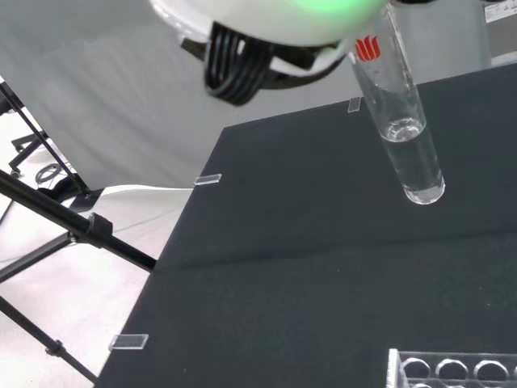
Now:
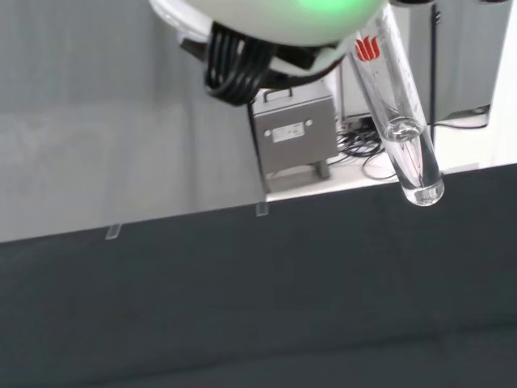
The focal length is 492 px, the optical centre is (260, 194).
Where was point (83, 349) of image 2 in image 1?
[355, 215]
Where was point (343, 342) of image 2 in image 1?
out of view
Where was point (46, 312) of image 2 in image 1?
[305, 182]
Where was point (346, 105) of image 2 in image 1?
out of view
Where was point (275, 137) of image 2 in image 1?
[491, 16]
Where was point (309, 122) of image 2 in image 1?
out of view
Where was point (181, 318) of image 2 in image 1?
[465, 184]
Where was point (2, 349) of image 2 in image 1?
[270, 215]
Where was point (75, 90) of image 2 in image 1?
out of view
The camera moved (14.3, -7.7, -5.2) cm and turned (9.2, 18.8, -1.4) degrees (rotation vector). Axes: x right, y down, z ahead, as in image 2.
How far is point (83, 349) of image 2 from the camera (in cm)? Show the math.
Match in image 1: (355, 215)
Lens distortion: small
With the camera's turn undone = (355, 215) rotated by (-9.2, -18.8, 1.4) degrees = (190, 296)
Shift in x = 190 − 83 = 107 px
Pixels from centre = 190 − 260 = -70 px
Depth = (focal length × move right − pixels from centre × move ahead) ÷ shift = (492 × 14.3 − (-70) × (-5.2)) ÷ 107 = (7035.6 − 364) ÷ 107 = 6671.6 ÷ 107 = 62.4 cm
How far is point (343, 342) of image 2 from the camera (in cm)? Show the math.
Match in image 1: out of view, so can't triangulate
Depth ≈ 58.2 cm
